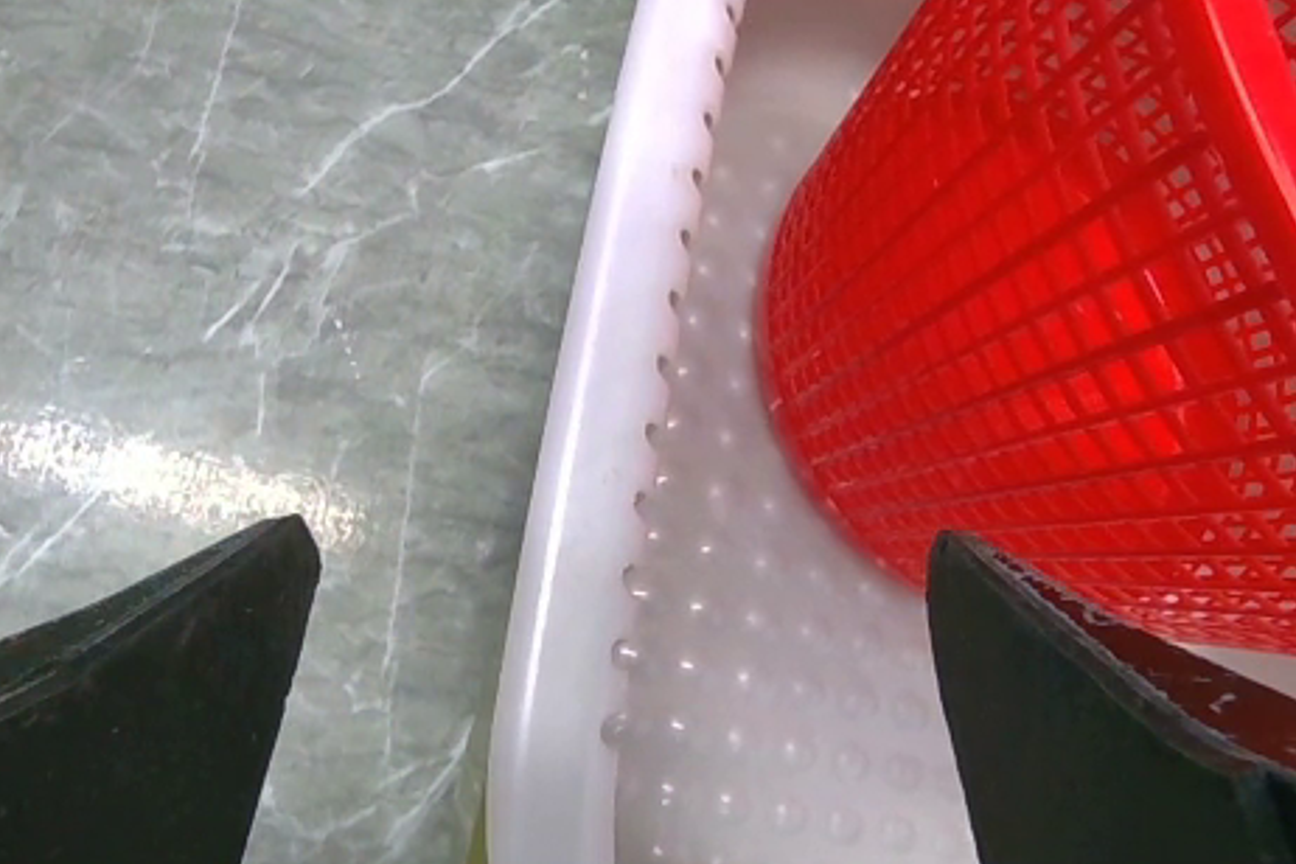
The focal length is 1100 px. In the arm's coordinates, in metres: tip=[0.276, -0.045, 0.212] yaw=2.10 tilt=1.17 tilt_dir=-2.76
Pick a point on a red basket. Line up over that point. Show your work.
Red basket: at (1162, 270)
Spot straight below the gripper: (583, 564)
Error right in the image: about 0.079 m
Error up in the image: about 0.043 m
Image right, in the arm's axes = (cos(yaw), sin(yaw)) = (cos(2.10), sin(2.10)) = (-0.505, 0.863)
Image up, in the arm's axes = (-sin(yaw), cos(yaw)) = (-0.863, -0.505)
Move = error right * image right + error up * image up = 0.079 * (-0.505, 0.863) + 0.043 * (-0.863, -0.505) = (-0.077, 0.046) m
Target = tip + move = (0.276, -0.045) + (-0.077, 0.046) = (0.199, 0.001) m
Distance to move = sqrt((-0.077)^2 + 0.046^2) = 0.090 m
Lined up already (within 0.02 m)? 0.090 >= 0.02, so no
